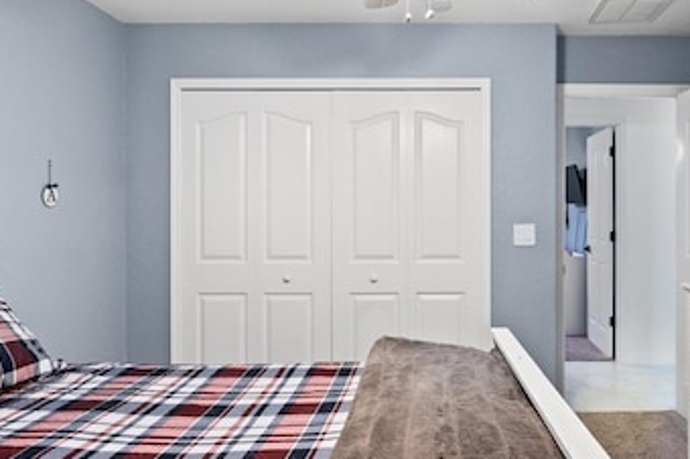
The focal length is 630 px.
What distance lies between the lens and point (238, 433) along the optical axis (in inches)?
67.5

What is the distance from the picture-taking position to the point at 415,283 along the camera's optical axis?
3.80 m

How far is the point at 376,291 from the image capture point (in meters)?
3.84

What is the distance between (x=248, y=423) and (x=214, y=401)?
267 mm

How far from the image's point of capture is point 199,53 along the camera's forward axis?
3.99 metres

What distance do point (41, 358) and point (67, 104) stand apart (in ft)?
5.25

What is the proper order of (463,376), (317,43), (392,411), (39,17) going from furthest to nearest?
(317,43)
(39,17)
(463,376)
(392,411)

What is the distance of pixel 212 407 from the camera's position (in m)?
1.96

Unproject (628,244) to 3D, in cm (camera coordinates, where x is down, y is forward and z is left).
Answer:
(14, 525, -253)

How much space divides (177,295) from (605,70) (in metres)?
3.05

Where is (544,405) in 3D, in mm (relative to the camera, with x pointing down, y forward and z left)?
(472, 1620, -540)

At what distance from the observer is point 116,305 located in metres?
4.00

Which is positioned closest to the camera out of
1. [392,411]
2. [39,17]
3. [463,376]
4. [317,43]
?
[392,411]

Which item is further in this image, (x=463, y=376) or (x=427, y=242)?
(x=427, y=242)

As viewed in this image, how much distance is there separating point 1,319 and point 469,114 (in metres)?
2.58

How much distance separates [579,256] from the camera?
6642 millimetres

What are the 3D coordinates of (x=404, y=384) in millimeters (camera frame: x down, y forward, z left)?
(464, 1869, -188)

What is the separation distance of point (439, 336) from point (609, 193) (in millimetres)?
2732

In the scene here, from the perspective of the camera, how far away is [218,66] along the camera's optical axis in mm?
3967

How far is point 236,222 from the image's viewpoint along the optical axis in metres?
3.97

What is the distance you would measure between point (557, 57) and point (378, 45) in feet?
3.77

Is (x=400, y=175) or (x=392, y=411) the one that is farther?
(x=400, y=175)

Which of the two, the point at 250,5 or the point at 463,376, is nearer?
the point at 463,376
